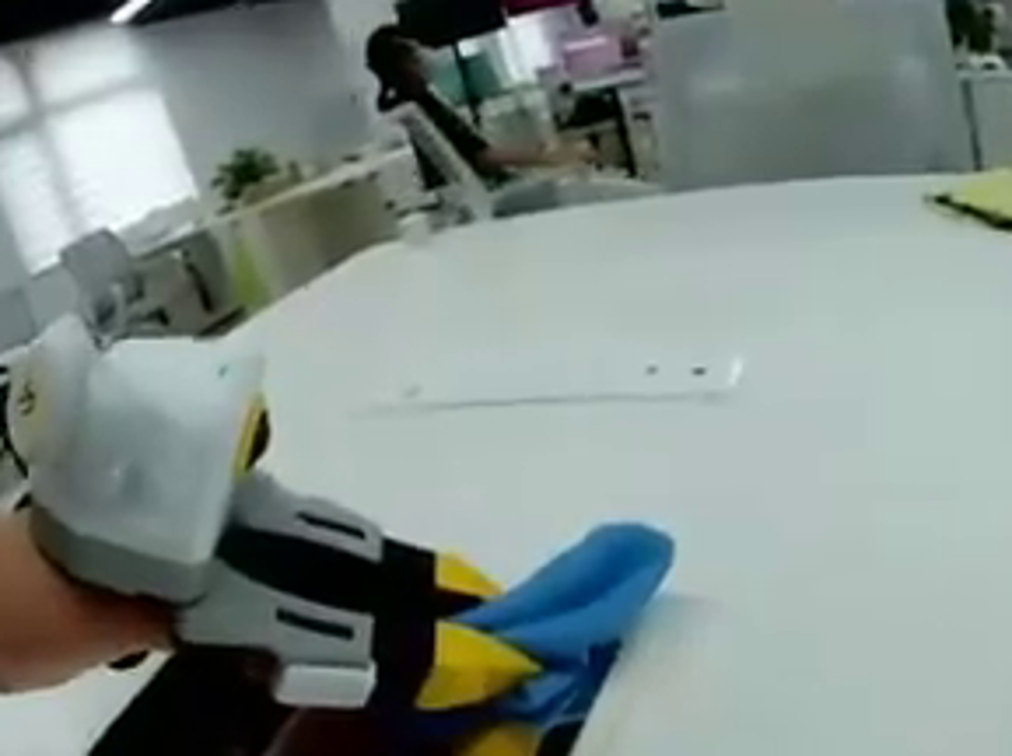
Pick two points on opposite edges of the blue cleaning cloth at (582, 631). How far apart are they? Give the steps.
Actual size ≈ 4.7 cm
Opposite edges: (543, 569), (607, 670)
Size in the image = √((607 − 543)² + (670 − 569)²) = 120 px
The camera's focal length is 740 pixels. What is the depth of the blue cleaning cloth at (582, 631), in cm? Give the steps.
Distance = focal length × actual size ÷ size in the image = 740 × 4.7 ÷ 120 = 29.0 cm
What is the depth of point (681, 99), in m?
0.937
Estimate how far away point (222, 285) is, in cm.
437.6
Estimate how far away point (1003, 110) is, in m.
1.816
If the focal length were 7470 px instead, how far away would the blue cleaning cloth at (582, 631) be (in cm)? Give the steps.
Distance = focal length × actual size ÷ size in the image = 7470 × 4.7 ÷ 120 = 292.6 cm
